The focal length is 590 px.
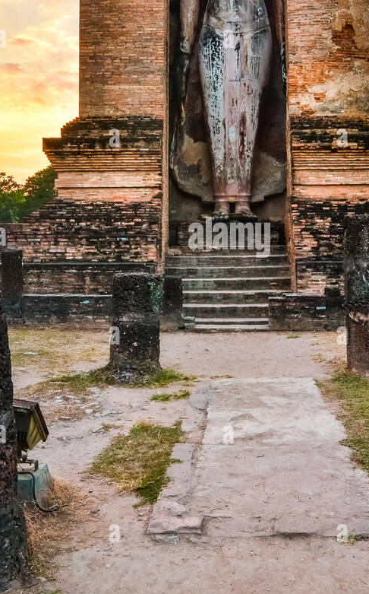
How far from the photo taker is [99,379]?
5803 millimetres

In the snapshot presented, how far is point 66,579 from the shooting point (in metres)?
2.56

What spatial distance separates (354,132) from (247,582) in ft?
27.7

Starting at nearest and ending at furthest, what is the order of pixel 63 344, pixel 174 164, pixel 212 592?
pixel 212 592, pixel 63 344, pixel 174 164

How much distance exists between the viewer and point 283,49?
34.9 feet

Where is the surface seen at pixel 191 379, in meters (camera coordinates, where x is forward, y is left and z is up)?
(5.87, -0.08, -0.80)

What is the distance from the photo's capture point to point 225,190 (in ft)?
35.8

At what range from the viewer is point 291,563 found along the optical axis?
8.45ft

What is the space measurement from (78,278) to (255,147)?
4560 millimetres

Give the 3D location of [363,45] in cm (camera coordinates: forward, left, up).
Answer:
(970, -303, 427)

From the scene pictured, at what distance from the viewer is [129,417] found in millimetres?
4757

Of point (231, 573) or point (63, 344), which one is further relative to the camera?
point (63, 344)

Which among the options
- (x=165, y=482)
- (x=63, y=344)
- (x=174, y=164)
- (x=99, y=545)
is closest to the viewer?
(x=99, y=545)

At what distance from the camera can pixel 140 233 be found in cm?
945

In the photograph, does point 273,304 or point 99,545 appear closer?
point 99,545

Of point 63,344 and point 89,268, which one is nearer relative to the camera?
point 63,344

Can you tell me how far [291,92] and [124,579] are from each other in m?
8.89

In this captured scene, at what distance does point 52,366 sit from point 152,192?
4463 mm

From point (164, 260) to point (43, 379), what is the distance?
4599 mm

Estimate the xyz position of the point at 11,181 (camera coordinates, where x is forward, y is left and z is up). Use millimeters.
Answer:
(49375, 14146, 9498)

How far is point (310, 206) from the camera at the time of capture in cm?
916

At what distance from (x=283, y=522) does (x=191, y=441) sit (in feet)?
4.20

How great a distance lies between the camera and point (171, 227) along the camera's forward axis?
11.1 metres
